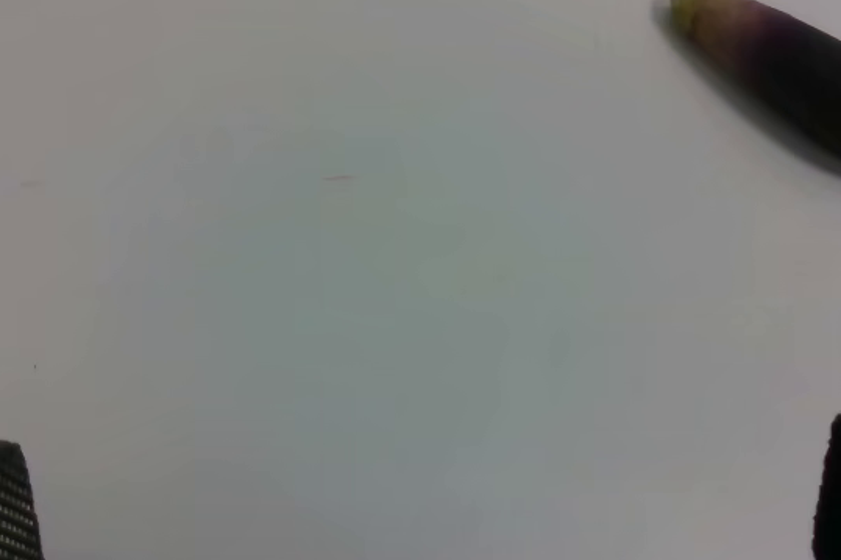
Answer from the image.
the eggplant near x=826, y=86 offset from the gripper tips along pointing direction (centimeters): 34.6
